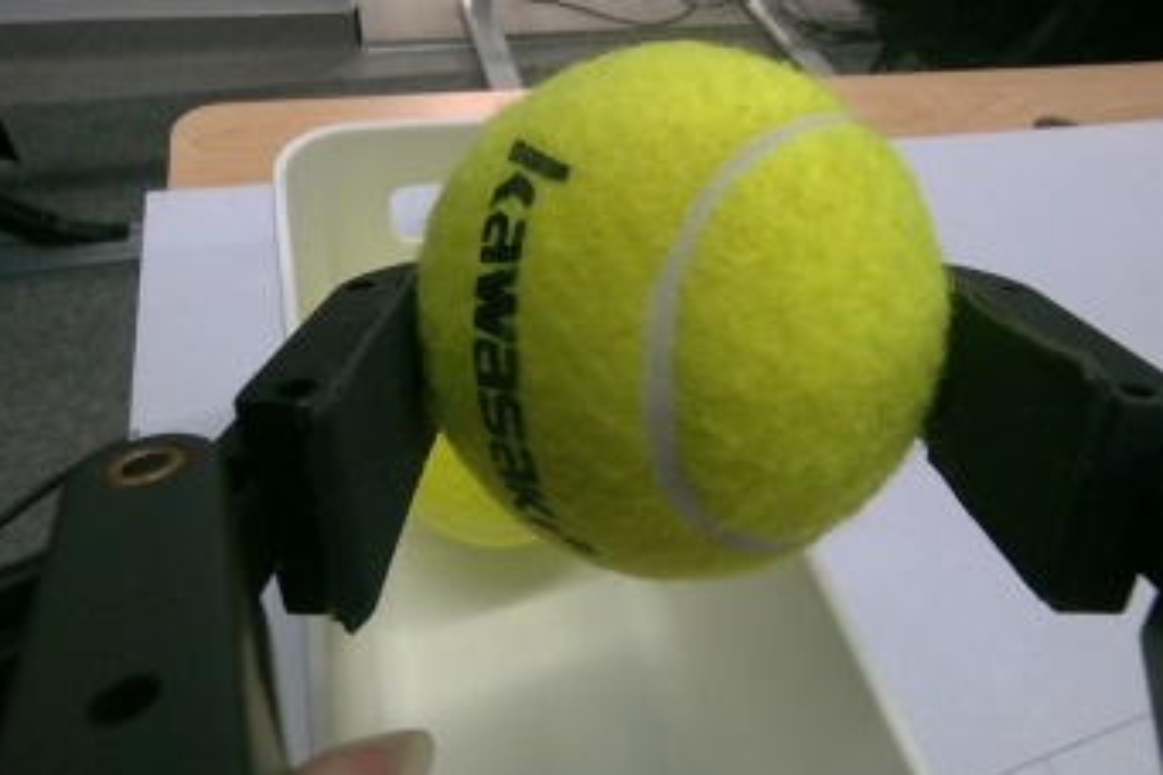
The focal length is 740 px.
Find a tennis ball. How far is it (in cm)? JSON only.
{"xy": [683, 281], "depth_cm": 6.4}
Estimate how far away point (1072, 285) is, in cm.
36.9
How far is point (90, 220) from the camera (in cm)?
121.7
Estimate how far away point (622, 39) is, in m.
1.866
